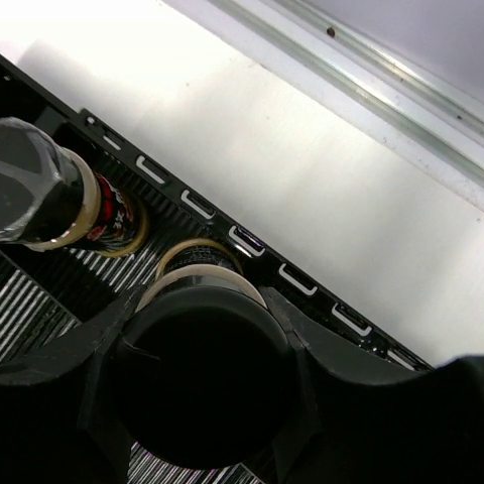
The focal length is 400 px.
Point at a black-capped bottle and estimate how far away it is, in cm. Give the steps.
Location: (206, 384)
Edge pixels: (118, 412), (270, 314)
Size in pixels = √((270 − 118)² + (412 − 314)²) = 181 px
Physical size ≈ 3.9 cm
Depth = focal length × physical size ÷ size in pixels = 400 × 3.9 ÷ 181 = 8.6 cm
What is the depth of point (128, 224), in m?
0.194
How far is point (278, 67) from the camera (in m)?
0.239
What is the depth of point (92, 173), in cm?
15.5
